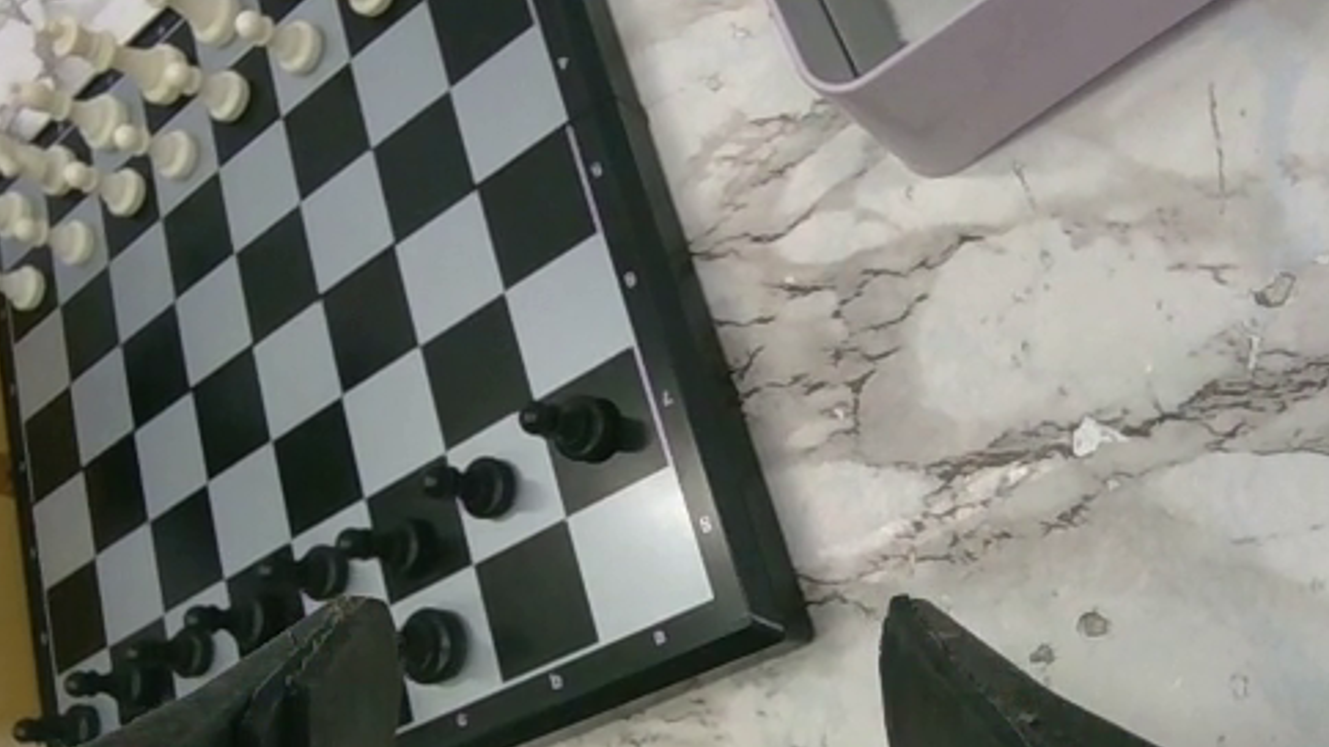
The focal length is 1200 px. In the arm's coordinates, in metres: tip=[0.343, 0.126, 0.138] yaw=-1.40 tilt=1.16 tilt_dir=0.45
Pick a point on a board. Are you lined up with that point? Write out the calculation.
Board: at (407, 265)
Going straight down, the gripper lands at: (971, 655)
Error right in the image ≈ -0.145 m
Error up in the image ≈ 0.111 m
Image right, in the arm's axes = (cos(yaw), sin(yaw)) = (cos(-1.40), sin(-1.40)) = (0.170, -0.985)
Image up, in the arm's axes = (-sin(yaw), cos(yaw)) = (0.985, 0.170)
Move = error right * image right + error up * image up = -0.145 * (0.170, -0.985) + 0.111 * (0.985, 0.170) = (0.085, 0.162) m
New position = tip + move = (0.343, 0.126) + (0.085, 0.162) = (0.428, 0.288) m
Length of the move = sqrt(0.085^2 + 0.162^2) = 0.183 m
Lined up (within 0.02 m)? 0.183 >= 0.02, so no
